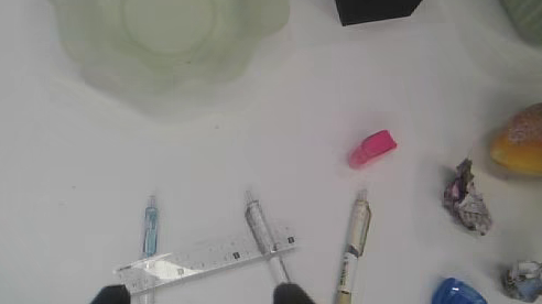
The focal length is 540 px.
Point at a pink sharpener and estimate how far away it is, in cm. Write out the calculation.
Position in the image: (380, 143)
Edge pixels: (348, 161), (391, 137)
Span in the image = sqrt((391 - 348)**2 + (161 - 137)**2) = 49 px
Actual span ~ 4.2 cm
Depth = focal length * actual span / span in the image = 540 * 4.2 / 49 = 46.3 cm
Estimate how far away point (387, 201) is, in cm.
49.3
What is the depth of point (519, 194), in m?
0.50
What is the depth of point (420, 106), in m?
0.52
